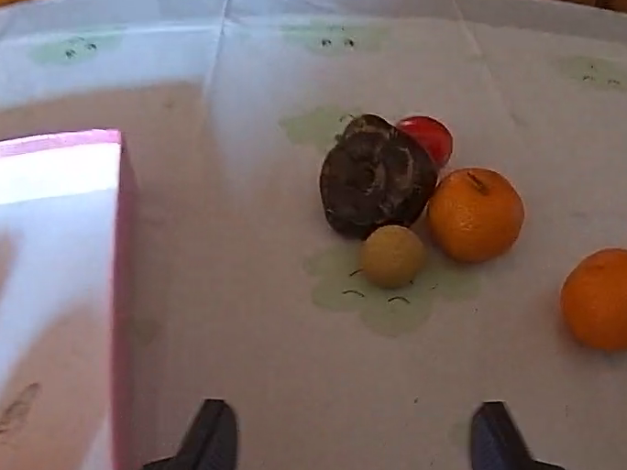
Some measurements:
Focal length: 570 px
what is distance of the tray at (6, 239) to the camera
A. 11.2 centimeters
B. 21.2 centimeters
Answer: B
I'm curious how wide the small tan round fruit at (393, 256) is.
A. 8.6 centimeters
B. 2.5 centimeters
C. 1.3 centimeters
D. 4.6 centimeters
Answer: B
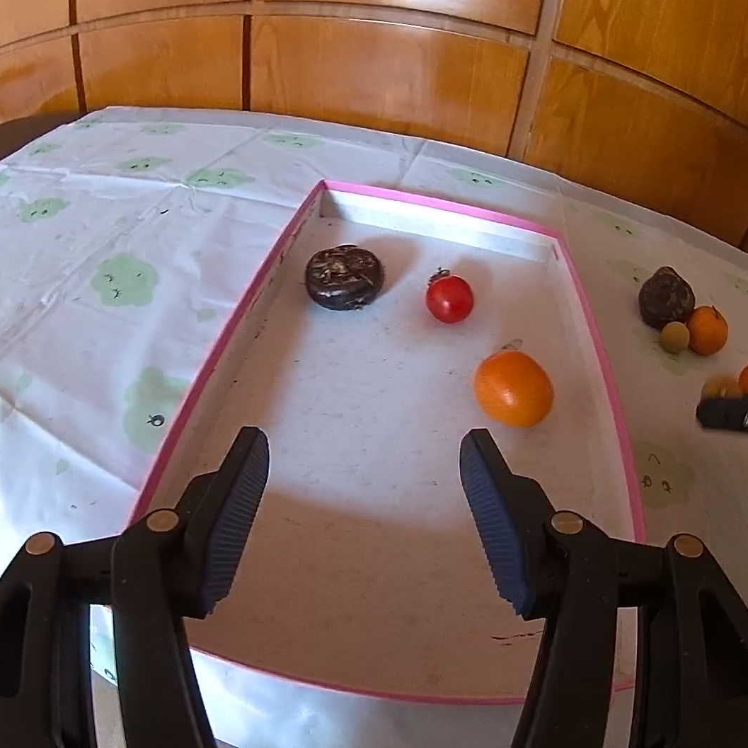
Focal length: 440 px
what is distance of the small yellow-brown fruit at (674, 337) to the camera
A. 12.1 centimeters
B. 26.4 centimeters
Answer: B
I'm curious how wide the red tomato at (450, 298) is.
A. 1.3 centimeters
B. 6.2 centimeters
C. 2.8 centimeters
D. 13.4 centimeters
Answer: C
